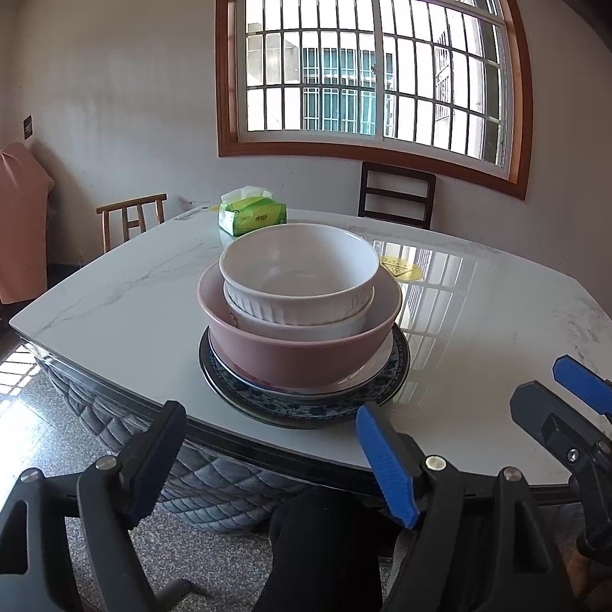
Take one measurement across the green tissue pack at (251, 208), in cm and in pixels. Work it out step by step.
Real span ≈ 13.1 cm
Endpoints: (218, 218), (276, 201)
Span in the image = √((276 − 218)² + (218 − 201)²) = 60 px
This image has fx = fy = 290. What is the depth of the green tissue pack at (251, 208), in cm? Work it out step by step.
Distance from the camera = focal length × real span ÷ span in the image = 290 × 13.1 ÷ 60 = 63.3 cm
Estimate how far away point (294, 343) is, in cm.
15.8
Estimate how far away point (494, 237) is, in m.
1.030
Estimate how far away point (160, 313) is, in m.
0.357
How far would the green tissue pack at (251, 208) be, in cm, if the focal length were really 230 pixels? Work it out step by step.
Distance from the camera = focal length × real span ÷ span in the image = 230 × 13.1 ÷ 60 = 50.2 cm
